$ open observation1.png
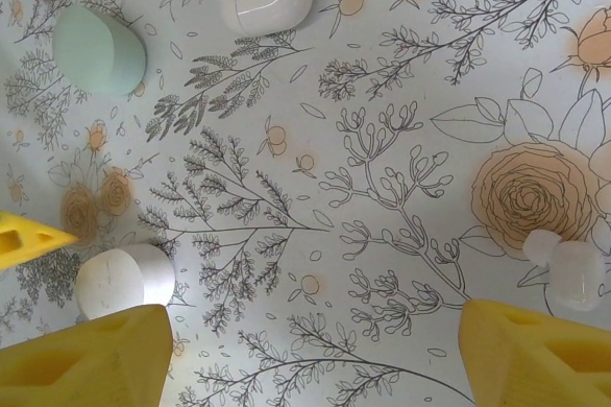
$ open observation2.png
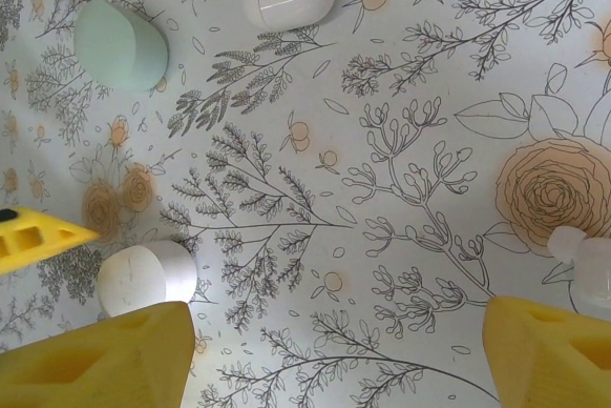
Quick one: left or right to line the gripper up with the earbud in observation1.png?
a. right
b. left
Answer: a
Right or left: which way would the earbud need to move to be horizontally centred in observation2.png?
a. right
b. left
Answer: b
